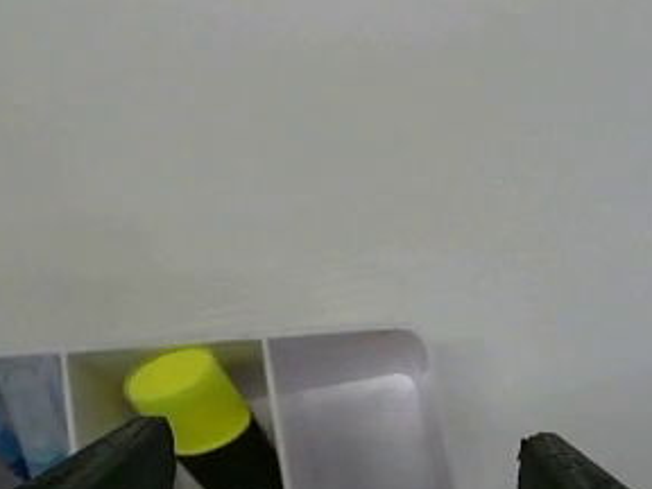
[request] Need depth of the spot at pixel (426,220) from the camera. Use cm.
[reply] The spot at pixel (426,220) sits about 35.7 cm away.
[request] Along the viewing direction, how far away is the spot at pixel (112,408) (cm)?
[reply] Roughly 24.6 cm from the viewpoint.
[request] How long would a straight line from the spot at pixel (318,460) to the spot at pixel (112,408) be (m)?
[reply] Straight line: 0.103 m.
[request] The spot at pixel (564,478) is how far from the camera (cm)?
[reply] Roughly 11.2 cm from the viewpoint.
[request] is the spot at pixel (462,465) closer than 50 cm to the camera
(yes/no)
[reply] yes
